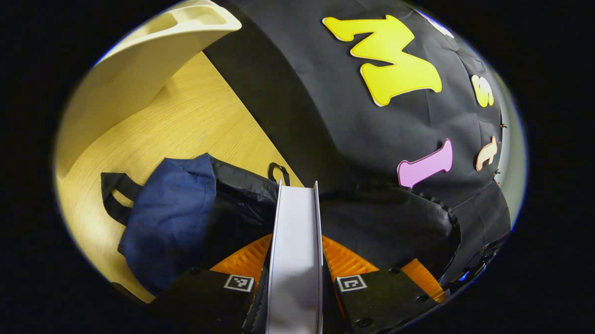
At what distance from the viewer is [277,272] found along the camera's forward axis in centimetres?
8.4

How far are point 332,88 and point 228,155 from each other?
32.1 centimetres

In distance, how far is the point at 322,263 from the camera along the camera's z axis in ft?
0.289

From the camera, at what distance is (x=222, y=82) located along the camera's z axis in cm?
32.9

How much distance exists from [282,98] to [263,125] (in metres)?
0.113

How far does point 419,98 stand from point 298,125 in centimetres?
41.6

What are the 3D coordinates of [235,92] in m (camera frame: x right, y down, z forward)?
(-0.170, -0.238, 0.371)

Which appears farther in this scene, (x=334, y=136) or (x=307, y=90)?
(x=334, y=136)

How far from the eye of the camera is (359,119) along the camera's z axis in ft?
1.396

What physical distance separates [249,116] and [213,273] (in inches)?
17.04

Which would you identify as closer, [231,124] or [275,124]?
[231,124]

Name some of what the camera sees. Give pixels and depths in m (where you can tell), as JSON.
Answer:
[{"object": "white bookshelf", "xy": [144, 66]}, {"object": "white book", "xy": [295, 239], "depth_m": 0.108}, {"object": "wooden table", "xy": [189, 125], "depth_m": 0.224}, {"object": "navy schoolbag", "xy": [170, 224], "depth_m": 0.115}]

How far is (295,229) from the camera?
11.5 centimetres

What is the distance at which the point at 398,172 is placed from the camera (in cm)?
49.5

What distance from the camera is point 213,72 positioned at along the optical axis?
30.1 cm

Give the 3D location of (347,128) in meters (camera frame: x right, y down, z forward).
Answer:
(0.150, -0.132, 0.446)

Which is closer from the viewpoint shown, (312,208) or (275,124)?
(312,208)

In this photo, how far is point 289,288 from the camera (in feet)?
0.240
